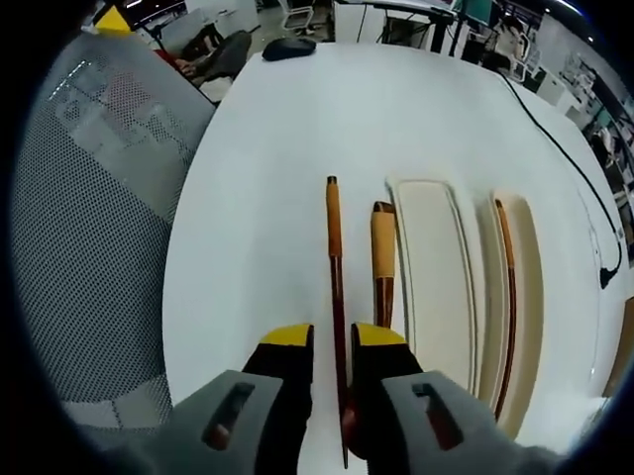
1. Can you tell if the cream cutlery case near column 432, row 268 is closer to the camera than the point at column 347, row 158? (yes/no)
Yes.
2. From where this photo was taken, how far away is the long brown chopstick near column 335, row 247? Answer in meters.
0.139 m.
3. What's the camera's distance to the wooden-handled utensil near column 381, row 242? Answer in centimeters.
13.6 cm.
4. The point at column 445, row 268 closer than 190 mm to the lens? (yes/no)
Yes.
